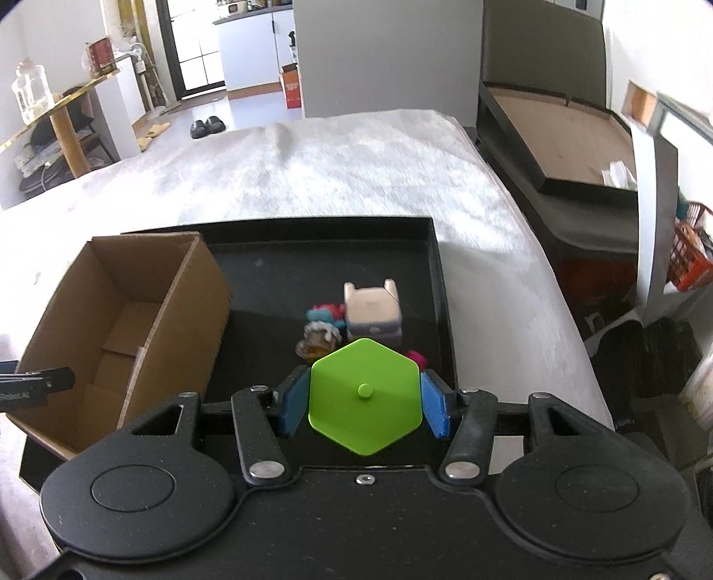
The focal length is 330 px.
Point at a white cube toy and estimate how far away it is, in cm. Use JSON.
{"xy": [372, 308], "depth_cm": 26.3}
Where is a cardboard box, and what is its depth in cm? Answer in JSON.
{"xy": [178, 304], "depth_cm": 21.3}
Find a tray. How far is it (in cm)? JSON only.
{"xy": [428, 277], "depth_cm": 33.6}
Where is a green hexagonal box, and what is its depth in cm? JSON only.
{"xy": [366, 397], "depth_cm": 12.6}
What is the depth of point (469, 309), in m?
0.305
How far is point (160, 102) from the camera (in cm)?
244.5
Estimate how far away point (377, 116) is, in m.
0.620
